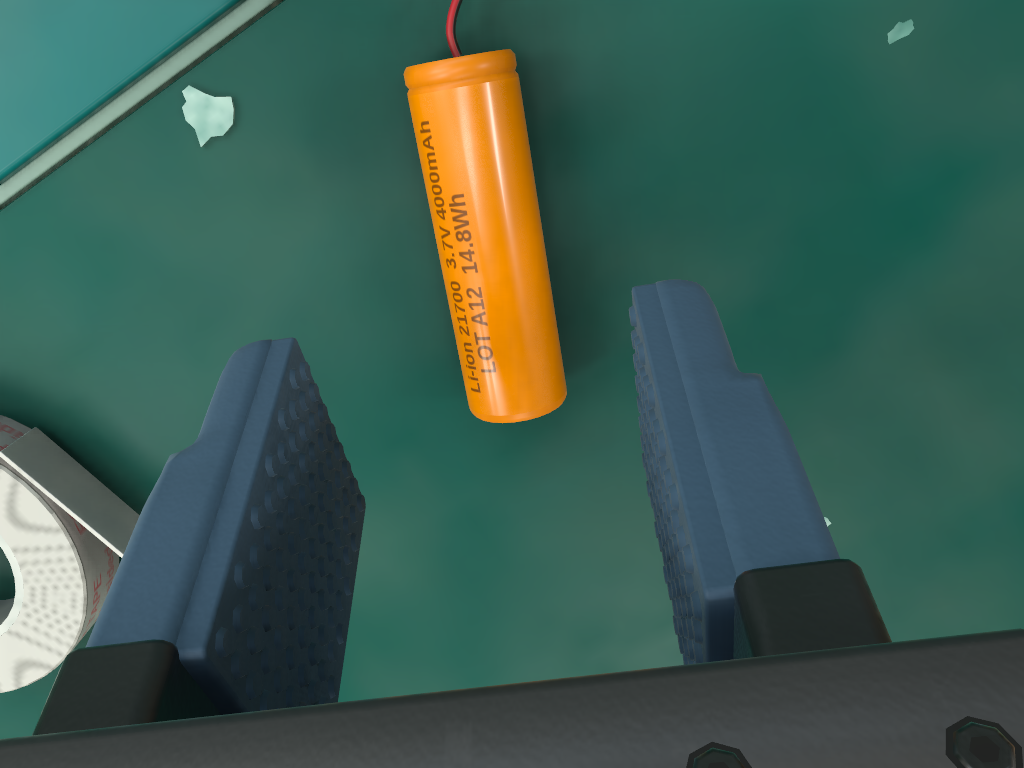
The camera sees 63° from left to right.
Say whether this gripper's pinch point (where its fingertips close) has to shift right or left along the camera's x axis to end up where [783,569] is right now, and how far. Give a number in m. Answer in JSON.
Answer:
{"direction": "right", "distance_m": 0.029}

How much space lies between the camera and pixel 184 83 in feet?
0.560

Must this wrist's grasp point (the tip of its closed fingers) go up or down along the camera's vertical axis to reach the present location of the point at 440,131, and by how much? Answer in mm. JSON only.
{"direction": "up", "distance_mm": 50}

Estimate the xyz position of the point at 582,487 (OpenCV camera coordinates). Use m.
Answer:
(0.017, 0.025, 0.200)

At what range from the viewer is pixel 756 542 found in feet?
0.262

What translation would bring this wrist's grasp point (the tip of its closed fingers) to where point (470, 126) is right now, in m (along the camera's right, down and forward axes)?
(-0.003, -0.050, 0.020)

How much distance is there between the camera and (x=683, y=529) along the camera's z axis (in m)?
0.089

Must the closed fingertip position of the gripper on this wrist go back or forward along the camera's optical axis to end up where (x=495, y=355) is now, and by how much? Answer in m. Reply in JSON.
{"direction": "forward", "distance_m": 0.036}

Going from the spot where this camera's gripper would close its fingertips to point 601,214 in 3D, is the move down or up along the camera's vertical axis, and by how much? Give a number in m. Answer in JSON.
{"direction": "up", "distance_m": 0.039}

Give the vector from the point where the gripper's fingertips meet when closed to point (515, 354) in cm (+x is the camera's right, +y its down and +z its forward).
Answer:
(0.5, -0.9, 3.5)

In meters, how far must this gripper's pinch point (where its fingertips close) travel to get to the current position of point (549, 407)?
0.044

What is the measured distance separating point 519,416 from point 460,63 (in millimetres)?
68

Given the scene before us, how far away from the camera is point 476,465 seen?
7.84 inches

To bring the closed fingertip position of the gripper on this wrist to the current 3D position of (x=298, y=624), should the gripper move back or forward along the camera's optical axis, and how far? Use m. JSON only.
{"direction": "back", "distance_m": 0.026}

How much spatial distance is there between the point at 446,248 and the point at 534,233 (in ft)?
0.057

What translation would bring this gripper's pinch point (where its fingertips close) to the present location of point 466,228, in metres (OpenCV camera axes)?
(-0.004, -0.033, 0.027)

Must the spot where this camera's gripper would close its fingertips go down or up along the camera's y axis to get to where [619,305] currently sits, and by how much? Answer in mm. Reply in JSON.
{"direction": "up", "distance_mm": 21}

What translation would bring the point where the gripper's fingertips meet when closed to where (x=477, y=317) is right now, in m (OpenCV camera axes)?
(-0.002, -0.017, 0.034)

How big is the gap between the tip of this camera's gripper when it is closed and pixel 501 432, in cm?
6.5

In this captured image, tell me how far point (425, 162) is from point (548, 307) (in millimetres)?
37
